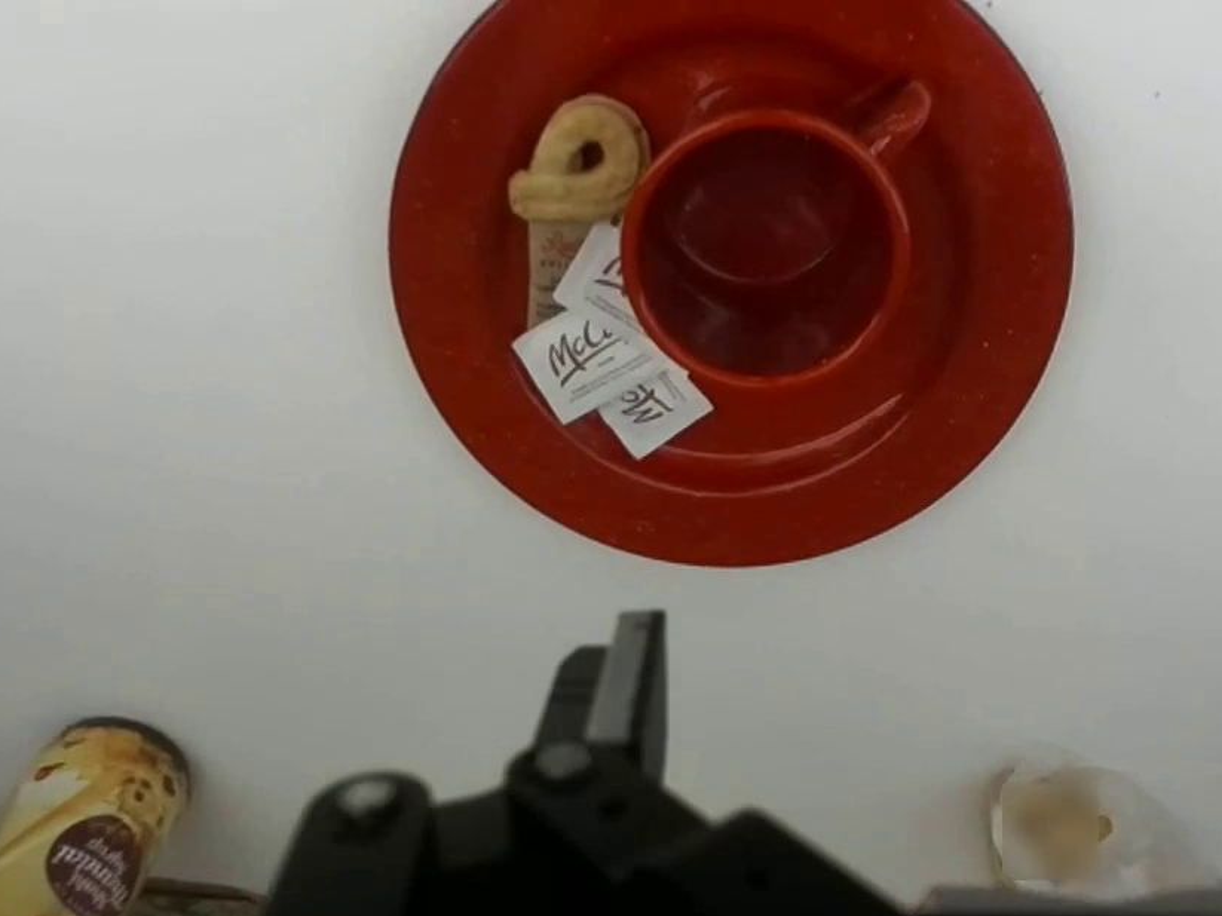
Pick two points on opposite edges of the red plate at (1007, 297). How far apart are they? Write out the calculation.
Real size ~ 26.3 cm
Edge pixels: (391, 284), (1069, 284)
Size in pixels = 1069 - 391 = 678 px
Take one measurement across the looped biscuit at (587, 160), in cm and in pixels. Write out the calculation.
Real size ~ 4.9 cm
Edge pixels: (549, 220), (624, 105)
Size in pixels = sqrt((624 - 549)**2 + (220 - 105)**2) = 137 px
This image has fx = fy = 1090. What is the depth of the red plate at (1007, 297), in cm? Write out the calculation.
Distance = focal length * real size / size in pixels = 1090 * 26.3 / 678 = 42.3 cm
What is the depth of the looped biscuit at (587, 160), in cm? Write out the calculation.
Distance = focal length * real size / size in pixels = 1090 * 4.9 / 137 = 39.0 cm
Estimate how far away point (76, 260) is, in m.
0.437
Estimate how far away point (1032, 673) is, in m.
0.557
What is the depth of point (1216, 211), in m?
0.420
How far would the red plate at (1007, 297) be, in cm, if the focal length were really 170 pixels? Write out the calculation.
Distance = focal length * real size / size in pixels = 170 * 26.3 / 678 = 6.6 cm
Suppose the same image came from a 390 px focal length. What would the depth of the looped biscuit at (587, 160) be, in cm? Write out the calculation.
Distance = focal length * real size / size in pixels = 390 * 4.9 / 137 = 13.9 cm
